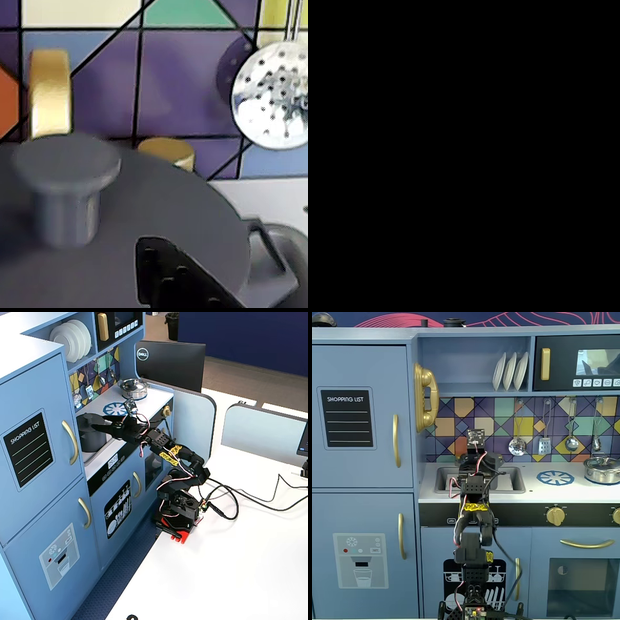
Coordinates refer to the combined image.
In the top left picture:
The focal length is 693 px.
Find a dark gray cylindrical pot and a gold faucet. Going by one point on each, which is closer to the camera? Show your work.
Dark gray cylindrical pot: pixel (261, 256), depth ≈ 20.6 cm
Gold faucet: pixel (50, 93), depth ≈ 26.6 cm
Compare the depths: 20.6 < 26.6
Closer: dark gray cylindrical pot
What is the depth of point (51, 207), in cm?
17.3
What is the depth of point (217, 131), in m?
0.368
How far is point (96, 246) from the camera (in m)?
0.185
